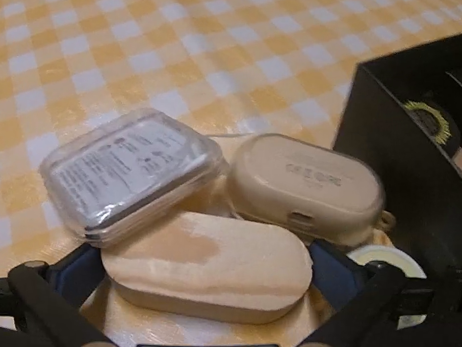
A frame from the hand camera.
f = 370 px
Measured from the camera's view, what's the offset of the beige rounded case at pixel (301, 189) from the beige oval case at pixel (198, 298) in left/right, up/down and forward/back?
1.7 in to the right, 1.6 in up and 0.7 in forward.

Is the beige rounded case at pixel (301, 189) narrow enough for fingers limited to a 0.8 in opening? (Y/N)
N.

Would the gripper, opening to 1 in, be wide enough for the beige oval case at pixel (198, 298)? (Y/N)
N.

